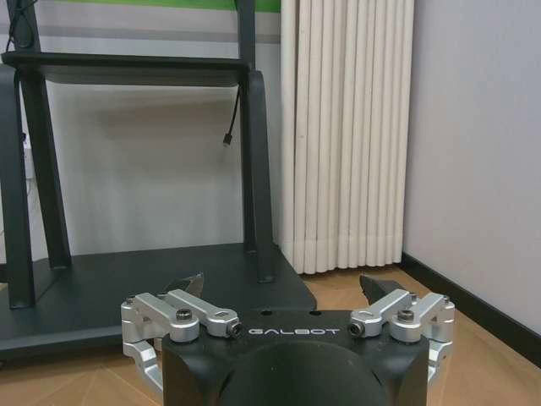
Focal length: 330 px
Q: Depth reading at the spot at (221, 277) (inches)? Use a full sentence.
A: The depth at the spot at (221, 277) is 32.4 inches.
Q: Depth reading at the spot at (368, 186) (inches)? Use a full sentence.
A: The depth at the spot at (368, 186) is 37.9 inches.
Q: Depth reading at the spot at (81, 379) (inches)? Use a full sentence.
A: The depth at the spot at (81, 379) is 23.6 inches.
Q: Depth reading at the spot at (217, 54) (inches)? Use a full sentence.
A: The depth at the spot at (217, 54) is 37.4 inches.
Q: Depth reading at the spot at (516, 229) (inches)? Use a full sentence.
A: The depth at the spot at (516, 229) is 26.6 inches.
Q: Depth reading at the spot at (537, 322) (inches)? Use a full sentence.
A: The depth at the spot at (537, 322) is 25.5 inches.
Q: Let me know the depth of the spot at (452, 110). Measure in inches. Use a full sentence.
A: The z-distance from the camera to the spot at (452, 110) is 32.2 inches.
Q: What's the 3D distance the spot at (537, 322) to the spot at (368, 186) (inches)? Use a full sentence.
A: In the real scene, the spot at (537, 322) and the spot at (368, 186) are separated by 19.2 inches, point to point.
